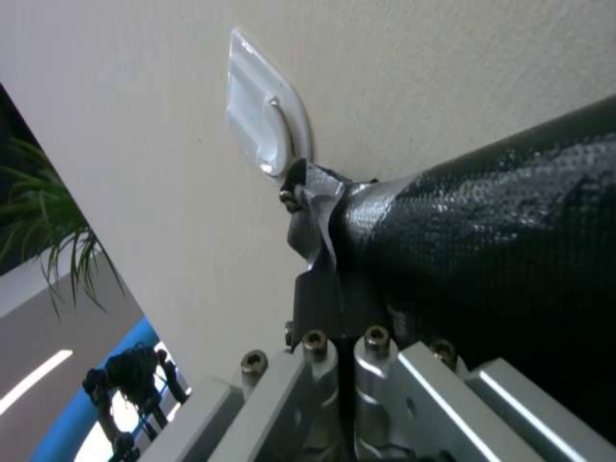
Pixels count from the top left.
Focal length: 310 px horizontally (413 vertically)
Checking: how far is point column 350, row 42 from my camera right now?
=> 108 mm.
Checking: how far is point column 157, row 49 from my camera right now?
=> 198 mm.
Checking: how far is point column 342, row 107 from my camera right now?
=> 121 mm.
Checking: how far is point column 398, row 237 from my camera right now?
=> 105 mm.
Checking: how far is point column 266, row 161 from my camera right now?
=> 155 mm.
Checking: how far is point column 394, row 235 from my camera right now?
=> 105 mm.
